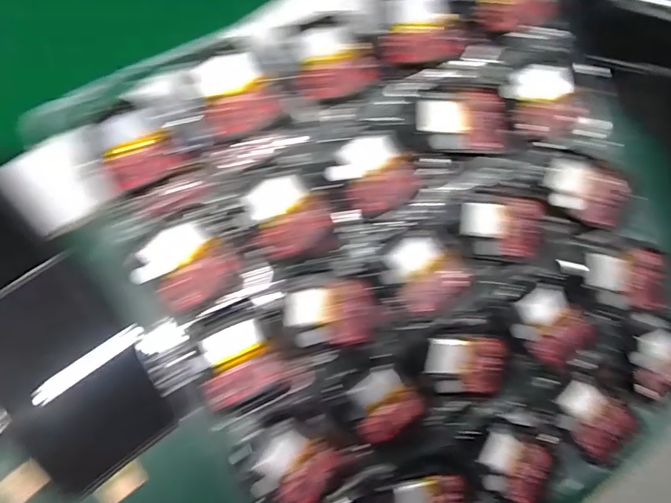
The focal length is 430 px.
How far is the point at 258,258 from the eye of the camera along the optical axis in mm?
207

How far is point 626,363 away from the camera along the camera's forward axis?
233 mm

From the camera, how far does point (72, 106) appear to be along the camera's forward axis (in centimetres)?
19.8

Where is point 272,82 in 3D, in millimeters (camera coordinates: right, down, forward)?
(-30, -82, 210)

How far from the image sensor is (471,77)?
226mm

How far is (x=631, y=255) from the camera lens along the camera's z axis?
0.23 m

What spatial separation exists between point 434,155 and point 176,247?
13.3 cm

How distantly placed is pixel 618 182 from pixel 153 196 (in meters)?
0.23

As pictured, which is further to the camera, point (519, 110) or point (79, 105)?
point (519, 110)

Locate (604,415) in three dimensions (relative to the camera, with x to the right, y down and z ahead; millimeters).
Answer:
(142, 86, 229)

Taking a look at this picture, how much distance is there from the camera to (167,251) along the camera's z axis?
0.648ft

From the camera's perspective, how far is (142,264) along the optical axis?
7.64 inches

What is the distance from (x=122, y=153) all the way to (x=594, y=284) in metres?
0.24

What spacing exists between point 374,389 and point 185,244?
4.47 inches

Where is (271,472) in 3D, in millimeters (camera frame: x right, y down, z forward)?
(-30, 105, 206)

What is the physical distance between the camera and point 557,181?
22.8cm

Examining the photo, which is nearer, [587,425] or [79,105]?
[79,105]

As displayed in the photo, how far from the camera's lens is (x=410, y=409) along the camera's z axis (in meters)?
0.22

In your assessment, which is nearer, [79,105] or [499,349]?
[79,105]

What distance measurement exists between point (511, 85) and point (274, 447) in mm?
217

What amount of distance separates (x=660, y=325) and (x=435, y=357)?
0.405ft
